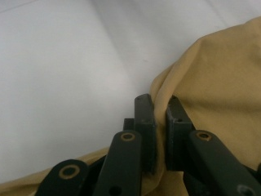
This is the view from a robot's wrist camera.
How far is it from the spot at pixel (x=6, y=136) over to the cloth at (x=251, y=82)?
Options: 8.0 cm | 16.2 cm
16.2 cm
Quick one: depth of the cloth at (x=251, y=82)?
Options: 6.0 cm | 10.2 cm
10.2 cm
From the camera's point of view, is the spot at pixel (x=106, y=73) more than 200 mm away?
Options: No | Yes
No
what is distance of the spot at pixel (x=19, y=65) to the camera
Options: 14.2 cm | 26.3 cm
14.2 cm
